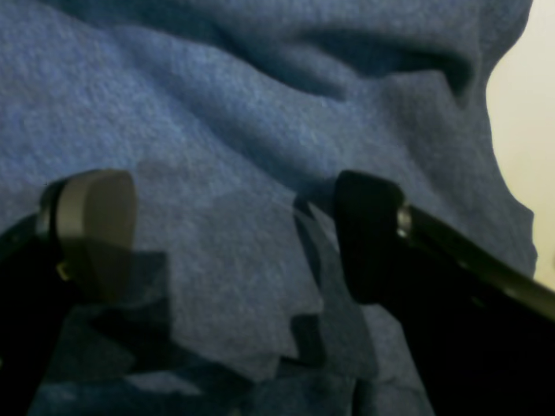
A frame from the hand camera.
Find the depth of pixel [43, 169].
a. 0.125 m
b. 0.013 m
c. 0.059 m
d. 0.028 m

a

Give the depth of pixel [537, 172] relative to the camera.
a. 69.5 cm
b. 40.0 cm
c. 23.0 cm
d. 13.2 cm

c

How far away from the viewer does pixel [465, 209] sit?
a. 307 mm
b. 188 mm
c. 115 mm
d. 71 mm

b

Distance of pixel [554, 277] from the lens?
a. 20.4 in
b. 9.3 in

b

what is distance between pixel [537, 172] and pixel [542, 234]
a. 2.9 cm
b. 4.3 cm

b

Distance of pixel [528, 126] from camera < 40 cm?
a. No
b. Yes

b

